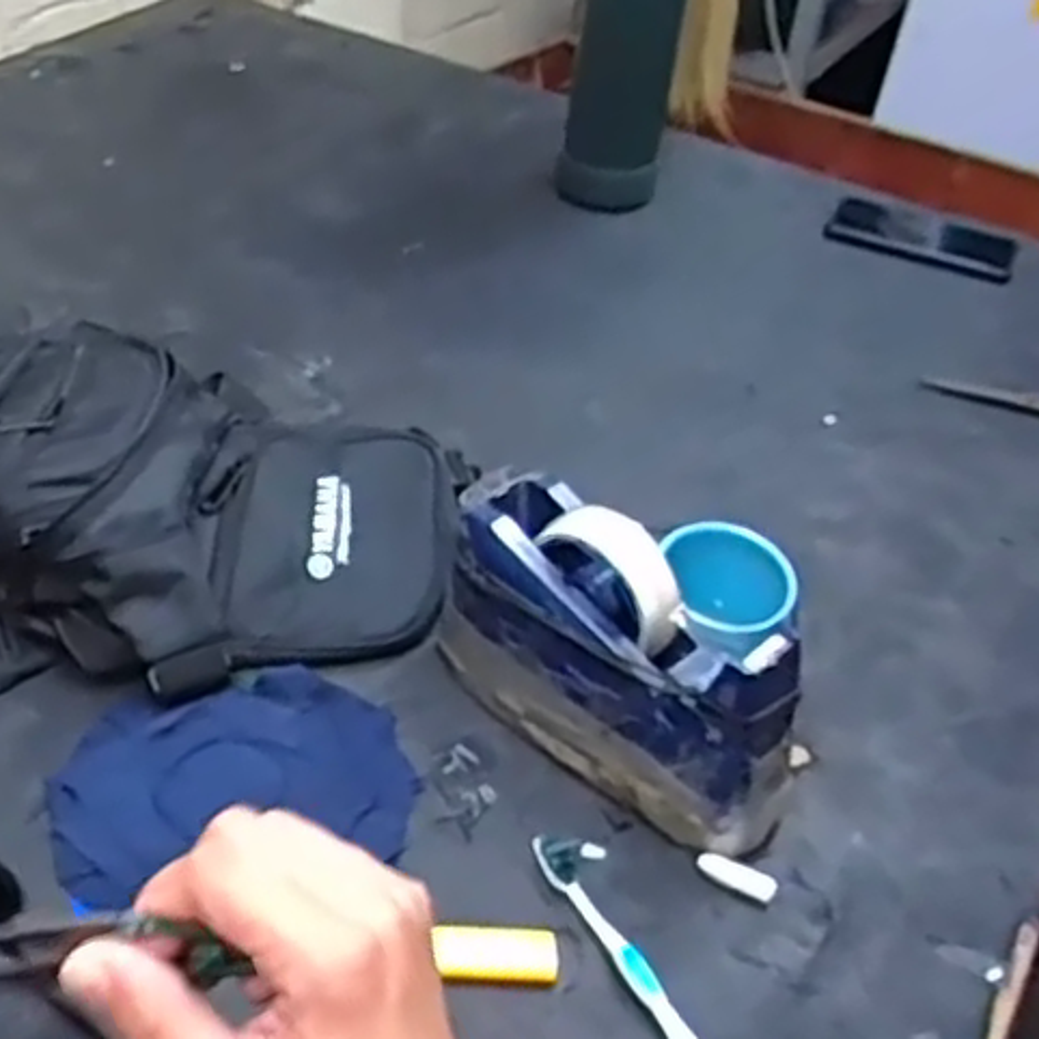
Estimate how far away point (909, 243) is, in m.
1.138
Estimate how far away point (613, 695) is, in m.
0.625
